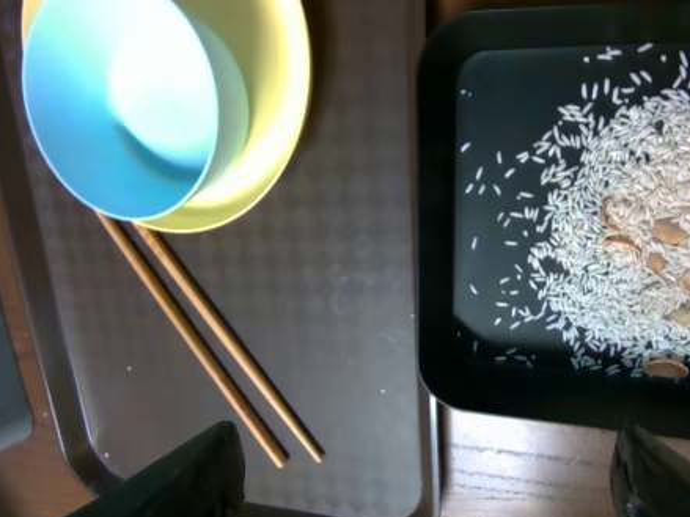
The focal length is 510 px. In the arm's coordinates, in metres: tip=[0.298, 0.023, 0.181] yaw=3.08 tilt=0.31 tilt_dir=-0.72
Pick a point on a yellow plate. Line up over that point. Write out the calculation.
Yellow plate: pixel (260, 25)
Spot straight below the gripper: (509, 264)
Gap right in the image ≈ -0.137 m
Gap up in the image ≈ 0.124 m
Image right, in the arm's axes = (cos(yaw), sin(yaw)) = (cos(3.08), sin(3.08)) = (-0.998, 0.062)
Image up, in the arm's axes = (-sin(yaw), cos(yaw)) = (-0.062, -0.998)
Move = gap right × image right + gap up × image up = -0.137 × (-0.998, 0.062) + 0.124 × (-0.062, -0.998) = (0.129, -0.132) m
Goal = tip + move = (0.298, 0.023) + (0.129, -0.132) = (0.427, -0.109) m
Distance to move = √(0.129² + (-0.132)²) = 0.185 m
Already lined up (within 0.02 m)? 0.185 ≥ 0.02, so no
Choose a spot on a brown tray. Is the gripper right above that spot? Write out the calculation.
Brown tray: pixel (302, 272)
Spot straight below the gripper: (509, 264)
Gap right in the image ≈ -0.123 m
Gap up in the image ≈ -0.013 m
Image right, in the arm's axes = (cos(yaw), sin(yaw)) = (cos(3.08), sin(3.08)) = (-0.998, 0.062)
Image up, in the arm's axes = (-sin(yaw), cos(yaw)) = (-0.062, -0.998)
Move = gap right × image right + gap up × image up = -0.123 × (-0.998, 0.062) + (-0.013) × (-0.062, -0.998) = (0.124, 0.005) m
Goal = tip + move = (0.298, 0.023) + (0.124, 0.005) = (0.422, 0.028) m
Distance to move = √(0.124² + 0.005²) = 0.124 m
Lined up (within 0.02 m)? 0.124 ≥ 0.02, so no
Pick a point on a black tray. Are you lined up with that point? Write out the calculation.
Black tray: pixel (505, 69)
Spot straight below the gripper: (509, 264)
Gap right in the image ≈ -0.007 m
Gap up in the image ≈ 0.098 m
Image right, in the arm's axes = (cos(yaw), sin(yaw)) = (cos(3.08), sin(3.08)) = (-0.998, 0.062)
Image up, in the arm's axes = (-sin(yaw), cos(yaw)) = (-0.062, -0.998)
Move = gap right × image right + gap up × image up = -0.007 × (-0.998, 0.062) + 0.098 × (-0.062, -0.998) = (0.001, -0.098) m
Goal = tip + move = (0.298, 0.023) + (0.001, -0.098) = (0.299, -0.075) m
Distance to move = √(0.001² + (-0.098)²) = 0.098 m
Lined up (within 0.02 m)? 0.098 ≥ 0.02, so no
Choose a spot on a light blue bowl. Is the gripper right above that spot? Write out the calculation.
Light blue bowl: pixel (131, 79)
Spot straight below the gripper: (509, 264)
Gap right in the image ≈ -0.226 m
Gap up in the image ≈ 0.099 m
Image right, in the arm's axes = (cos(yaw), sin(yaw)) = (cos(3.08), sin(3.08)) = (-0.998, 0.062)
Image up, in the arm's axes = (-sin(yaw), cos(yaw)) = (-0.062, -0.998)
Move = gap right × image right + gap up × image up = -0.226 × (-0.998, 0.062) + 0.099 × (-0.062, -0.998) = (0.219, -0.113) m
Goal = tip + move = (0.298, 0.023) + (0.219, -0.113) = (0.517, -0.090) m
Distance to move = √(0.219² + (-0.113)²) = 0.246 m
Lined up (within 0.02 m)? 0.246 ≥ 0.02, so no
